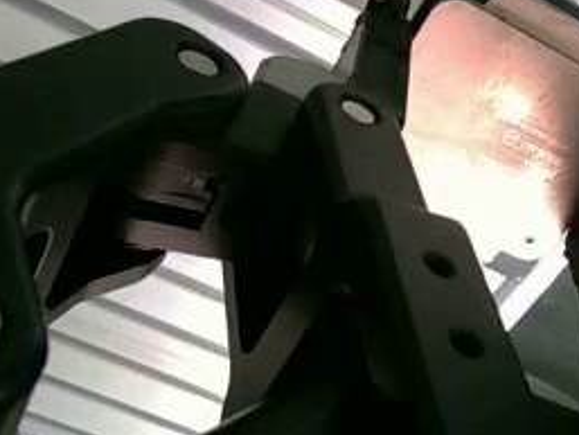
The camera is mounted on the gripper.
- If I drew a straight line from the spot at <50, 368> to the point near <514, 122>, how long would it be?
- Around 48.5 centimetres
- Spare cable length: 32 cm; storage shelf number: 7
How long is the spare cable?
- The spare cable is 32 cm long.
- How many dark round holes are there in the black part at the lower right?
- There are two dark round holes in it.
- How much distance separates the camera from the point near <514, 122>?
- Around 14.3 centimetres
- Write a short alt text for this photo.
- Close-up of dark mechanical gripper parts
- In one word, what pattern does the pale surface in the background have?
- Stripes
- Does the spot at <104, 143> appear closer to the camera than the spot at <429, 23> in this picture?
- Yep
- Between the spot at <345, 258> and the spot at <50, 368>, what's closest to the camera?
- The spot at <345, 258>
